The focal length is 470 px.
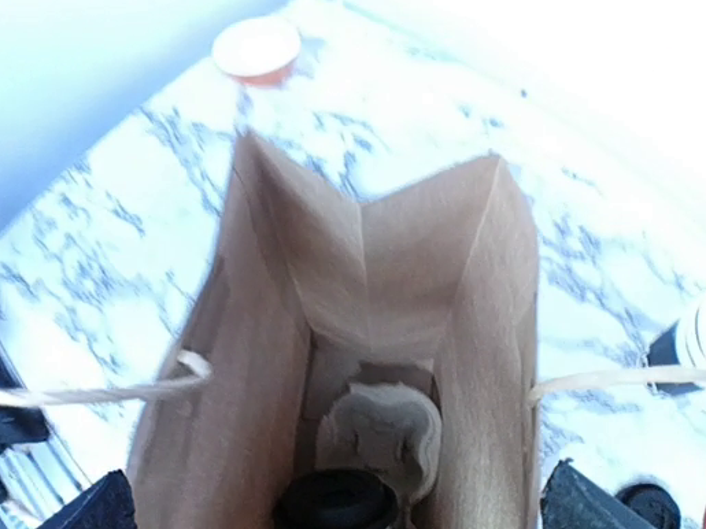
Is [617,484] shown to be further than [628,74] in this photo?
No

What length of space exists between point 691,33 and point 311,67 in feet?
1.640

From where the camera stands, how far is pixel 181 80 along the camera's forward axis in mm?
638

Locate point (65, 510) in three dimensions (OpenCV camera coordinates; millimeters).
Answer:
(-54, 47, 70)

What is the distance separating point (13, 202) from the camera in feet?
1.869

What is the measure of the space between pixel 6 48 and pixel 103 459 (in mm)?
499

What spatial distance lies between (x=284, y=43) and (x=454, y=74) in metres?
0.243

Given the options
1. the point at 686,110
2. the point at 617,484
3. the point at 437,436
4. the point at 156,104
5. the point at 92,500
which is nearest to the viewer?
the point at 92,500

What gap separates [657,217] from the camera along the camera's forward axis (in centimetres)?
52.1

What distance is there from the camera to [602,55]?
495mm

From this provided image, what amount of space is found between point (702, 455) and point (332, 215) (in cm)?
49.5

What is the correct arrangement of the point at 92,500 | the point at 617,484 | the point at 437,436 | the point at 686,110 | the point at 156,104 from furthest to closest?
the point at 156,104 → the point at 686,110 → the point at 617,484 → the point at 437,436 → the point at 92,500

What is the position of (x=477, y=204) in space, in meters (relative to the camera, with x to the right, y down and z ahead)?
(0.052, -0.025, 0.193)

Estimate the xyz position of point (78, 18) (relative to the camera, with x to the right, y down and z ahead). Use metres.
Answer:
(-0.357, -0.325, 0.490)

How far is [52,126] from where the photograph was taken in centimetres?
56.0

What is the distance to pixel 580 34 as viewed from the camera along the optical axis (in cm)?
49.7

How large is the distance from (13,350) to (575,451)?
24.72 inches

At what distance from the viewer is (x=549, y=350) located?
0.452 meters

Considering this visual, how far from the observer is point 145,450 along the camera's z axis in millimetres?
136

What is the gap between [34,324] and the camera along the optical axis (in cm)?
46.9

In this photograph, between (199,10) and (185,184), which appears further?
(199,10)

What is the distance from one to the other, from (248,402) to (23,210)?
587mm

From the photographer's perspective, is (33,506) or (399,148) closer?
(33,506)
